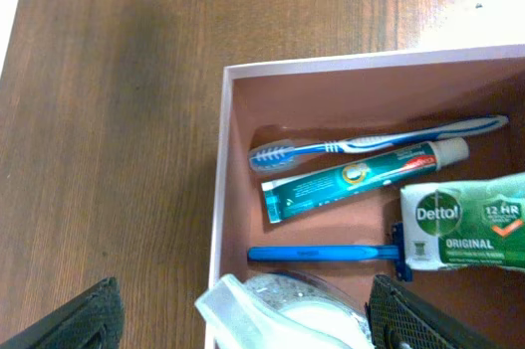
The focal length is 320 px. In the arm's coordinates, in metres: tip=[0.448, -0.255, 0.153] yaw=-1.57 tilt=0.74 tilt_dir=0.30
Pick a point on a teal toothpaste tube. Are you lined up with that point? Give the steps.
Teal toothpaste tube: at (299, 193)
Going straight down, the gripper lands at: (300, 272)
Offset right in the image ≈ 0.001 m
Offset up in the image ≈ 0.060 m
Image right, in the arm's axes = (cos(yaw), sin(yaw)) = (cos(-1.57), sin(-1.57)) = (0.001, -1.000)
Image up, in the arm's axes = (-sin(yaw), cos(yaw)) = (1.000, 0.001)
Move = offset right * image right + offset up * image up = 0.001 * (0.001, -1.000) + 0.060 * (1.000, 0.001) = (0.060, -0.001) m
New position = tip + move = (0.448, -0.255) + (0.060, -0.001) = (0.508, -0.256) m
Length of the move = sqrt(0.060^2 + (-0.001)^2) = 0.060 m
Lined up (within 0.02 m)? 0.060 >= 0.02, so no
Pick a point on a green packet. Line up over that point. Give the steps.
Green packet: at (489, 222)
Going straight down, the gripper lands at: (300, 272)
Offset right in the image ≈ 0.112 m
Offset up in the image ≈ 0.031 m
Image right, in the arm's axes = (cos(yaw), sin(yaw)) = (cos(-1.57), sin(-1.57)) = (0.001, -1.000)
Image up, in the arm's axes = (-sin(yaw), cos(yaw)) = (1.000, 0.001)
Move = offset right * image right + offset up * image up = 0.112 * (0.001, -1.000) + 0.031 * (1.000, 0.001) = (0.031, -0.112) m
New position = tip + move = (0.448, -0.255) + (0.031, -0.112) = (0.479, -0.367) m
Length of the move = sqrt(0.031^2 + (-0.112)^2) = 0.116 m
Already lined up (within 0.02 m)? 0.116 >= 0.02, so no
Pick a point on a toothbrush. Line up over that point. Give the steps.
Toothbrush: at (272, 157)
Going straight down, the gripper lands at: (300, 272)
Offset right in the image ≈ -0.019 m
Offset up in the image ≈ 0.089 m
Image right, in the arm's axes = (cos(yaw), sin(yaw)) = (cos(-1.57), sin(-1.57)) = (0.001, -1.000)
Image up, in the arm's axes = (-sin(yaw), cos(yaw)) = (1.000, 0.001)
Move = offset right * image right + offset up * image up = -0.019 * (0.001, -1.000) + 0.089 * (1.000, 0.001) = (0.089, 0.019) m
New position = tip + move = (0.448, -0.255) + (0.089, 0.019) = (0.537, -0.236) m
Length of the move = sqrt(0.089^2 + 0.019^2) = 0.091 m
Already lined up (within 0.02 m)? 0.091 >= 0.02, so no
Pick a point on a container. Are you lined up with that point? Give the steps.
Container: at (330, 98)
Going straight down, the gripper lands at: (300, 272)
Offset right in the image ≈ 0.028 m
Offset up in the image ≈ 0.121 m
Image right, in the arm's axes = (cos(yaw), sin(yaw)) = (cos(-1.57), sin(-1.57)) = (0.001, -1.000)
Image up, in the arm's axes = (-sin(yaw), cos(yaw)) = (1.000, 0.001)
Move = offset right * image right + offset up * image up = 0.028 * (0.001, -1.000) + 0.121 * (1.000, 0.001) = (0.121, -0.028) m
New position = tip + move = (0.448, -0.255) + (0.121, -0.028) = (0.569, -0.283) m
Length of the move = sqrt(0.121^2 + (-0.028)^2) = 0.124 m
Lined up (within 0.02 m)? 0.124 >= 0.02, so no
